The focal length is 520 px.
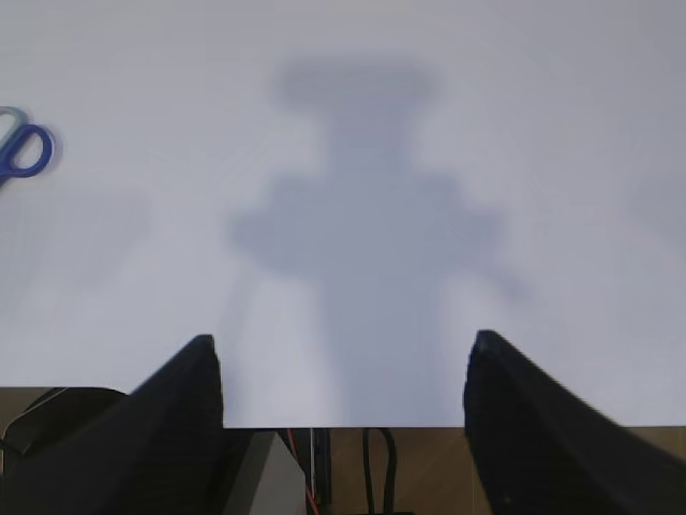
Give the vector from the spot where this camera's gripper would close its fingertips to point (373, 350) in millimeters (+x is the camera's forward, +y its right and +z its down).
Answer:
(205, 19, 45)

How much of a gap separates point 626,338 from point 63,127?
37.7 cm

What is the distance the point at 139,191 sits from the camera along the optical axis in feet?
1.096

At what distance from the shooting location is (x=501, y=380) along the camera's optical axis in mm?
97

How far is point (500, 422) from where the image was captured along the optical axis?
0.098m

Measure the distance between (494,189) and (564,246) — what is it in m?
0.056

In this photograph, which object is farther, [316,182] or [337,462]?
[337,462]

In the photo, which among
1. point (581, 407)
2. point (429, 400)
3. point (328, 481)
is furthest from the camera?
point (328, 481)

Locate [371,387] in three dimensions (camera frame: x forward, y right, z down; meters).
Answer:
(0.325, 0.016, 0.093)

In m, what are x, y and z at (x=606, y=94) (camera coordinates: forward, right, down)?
(0.340, 0.168, -0.091)

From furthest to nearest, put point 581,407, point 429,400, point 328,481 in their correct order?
point 328,481 → point 429,400 → point 581,407

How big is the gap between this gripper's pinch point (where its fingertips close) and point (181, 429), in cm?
4.0

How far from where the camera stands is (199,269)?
33.0 cm

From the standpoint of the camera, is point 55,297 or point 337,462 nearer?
point 55,297

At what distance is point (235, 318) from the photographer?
32.8cm

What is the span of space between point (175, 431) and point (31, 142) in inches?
12.31

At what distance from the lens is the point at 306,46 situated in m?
0.343

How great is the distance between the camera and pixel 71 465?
0.070 meters

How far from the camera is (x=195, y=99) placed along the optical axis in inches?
13.36

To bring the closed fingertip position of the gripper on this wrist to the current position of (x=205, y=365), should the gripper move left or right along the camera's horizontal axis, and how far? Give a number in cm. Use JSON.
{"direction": "left", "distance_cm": 2.7}

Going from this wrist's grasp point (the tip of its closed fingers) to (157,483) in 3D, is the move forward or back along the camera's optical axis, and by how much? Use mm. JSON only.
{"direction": "back", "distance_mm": 38}

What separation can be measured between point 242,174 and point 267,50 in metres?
0.082

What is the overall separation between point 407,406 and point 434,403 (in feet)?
0.054

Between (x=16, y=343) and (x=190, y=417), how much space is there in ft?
0.946

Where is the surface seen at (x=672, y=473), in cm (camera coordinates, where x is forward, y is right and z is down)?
(6.7, 4.1, 3.0)

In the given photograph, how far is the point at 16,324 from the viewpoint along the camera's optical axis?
327 millimetres
